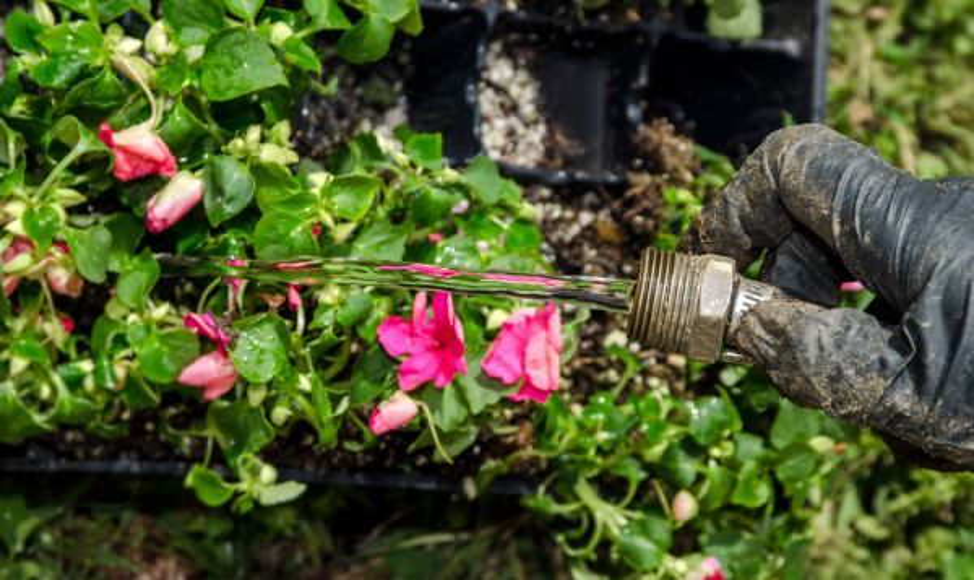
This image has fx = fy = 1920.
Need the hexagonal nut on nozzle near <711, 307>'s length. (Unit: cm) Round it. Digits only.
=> 3
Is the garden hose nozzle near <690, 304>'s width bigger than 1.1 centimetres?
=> yep
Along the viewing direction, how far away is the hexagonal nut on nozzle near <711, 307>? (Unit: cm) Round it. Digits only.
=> 51
